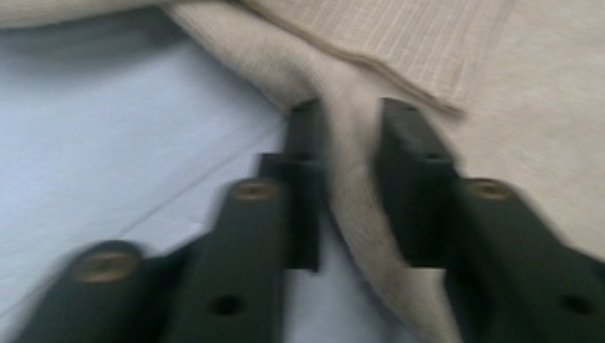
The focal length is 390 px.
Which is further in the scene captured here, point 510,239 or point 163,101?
point 163,101

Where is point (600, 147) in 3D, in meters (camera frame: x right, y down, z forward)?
(0.086, -0.007, 0.107)

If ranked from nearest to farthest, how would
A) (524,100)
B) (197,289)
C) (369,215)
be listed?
(197,289) → (369,215) → (524,100)

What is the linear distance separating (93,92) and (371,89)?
7.7 centimetres

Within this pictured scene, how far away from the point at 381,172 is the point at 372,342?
43 millimetres

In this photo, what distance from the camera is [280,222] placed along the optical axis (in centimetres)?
6.5

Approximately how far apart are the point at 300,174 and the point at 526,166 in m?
0.069

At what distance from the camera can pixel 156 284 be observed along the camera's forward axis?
2.42 inches

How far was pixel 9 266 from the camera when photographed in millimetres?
97

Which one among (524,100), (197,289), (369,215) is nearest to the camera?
(197,289)

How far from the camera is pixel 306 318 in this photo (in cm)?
9.7

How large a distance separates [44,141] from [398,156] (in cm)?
9.2

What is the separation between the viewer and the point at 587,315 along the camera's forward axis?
46 mm

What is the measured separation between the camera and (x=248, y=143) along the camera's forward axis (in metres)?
0.109

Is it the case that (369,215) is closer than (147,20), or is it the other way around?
(369,215)

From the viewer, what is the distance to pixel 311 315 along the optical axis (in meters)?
0.097

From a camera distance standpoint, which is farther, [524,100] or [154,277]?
[524,100]

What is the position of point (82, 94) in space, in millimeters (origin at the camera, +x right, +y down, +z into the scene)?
(-61, -21, 111)

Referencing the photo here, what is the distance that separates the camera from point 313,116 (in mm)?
88

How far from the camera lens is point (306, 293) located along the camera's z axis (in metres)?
0.098

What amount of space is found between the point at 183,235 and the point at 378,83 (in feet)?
0.208

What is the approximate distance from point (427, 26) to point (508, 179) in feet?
0.162

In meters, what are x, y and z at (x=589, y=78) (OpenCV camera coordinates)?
(0.087, -0.028, 0.114)
